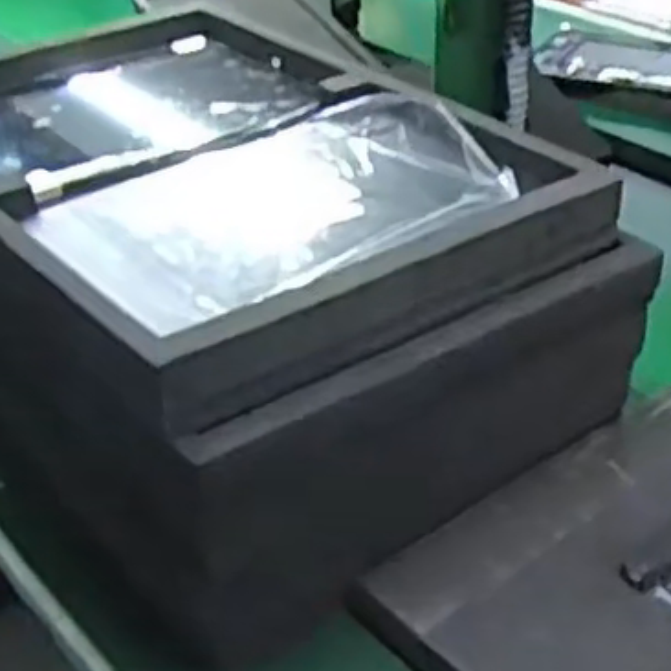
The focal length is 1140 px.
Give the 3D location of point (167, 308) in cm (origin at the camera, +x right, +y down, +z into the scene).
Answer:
(-7.6, -1.2, 52.0)

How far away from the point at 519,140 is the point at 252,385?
0.23m

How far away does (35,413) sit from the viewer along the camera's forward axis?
665 mm

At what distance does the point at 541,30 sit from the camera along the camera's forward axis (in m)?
1.31

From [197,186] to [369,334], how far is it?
0.17 m

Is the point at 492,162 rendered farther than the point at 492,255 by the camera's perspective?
Yes

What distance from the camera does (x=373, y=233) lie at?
0.61m

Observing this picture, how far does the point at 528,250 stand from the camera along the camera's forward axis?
58.1 cm

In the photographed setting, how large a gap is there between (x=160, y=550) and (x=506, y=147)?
289 millimetres

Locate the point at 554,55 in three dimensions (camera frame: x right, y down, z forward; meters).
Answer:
(0.246, -0.313, 1.280)

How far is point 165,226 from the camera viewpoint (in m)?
0.61

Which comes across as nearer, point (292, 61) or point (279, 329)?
point (279, 329)

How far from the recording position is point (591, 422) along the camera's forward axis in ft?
2.13

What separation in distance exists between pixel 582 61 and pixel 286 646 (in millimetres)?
883

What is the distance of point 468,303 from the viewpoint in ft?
1.85

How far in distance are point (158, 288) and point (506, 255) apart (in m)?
0.17

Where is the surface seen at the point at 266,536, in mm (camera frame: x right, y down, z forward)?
(-32, 93, 526)

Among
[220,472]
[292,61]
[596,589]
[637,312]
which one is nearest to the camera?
[220,472]

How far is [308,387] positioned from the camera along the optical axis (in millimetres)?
526

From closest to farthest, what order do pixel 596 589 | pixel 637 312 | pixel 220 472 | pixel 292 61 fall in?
pixel 220 472 → pixel 596 589 → pixel 637 312 → pixel 292 61

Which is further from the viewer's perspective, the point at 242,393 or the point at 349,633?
the point at 349,633

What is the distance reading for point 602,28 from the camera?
1317 mm

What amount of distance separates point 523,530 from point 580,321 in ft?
0.38
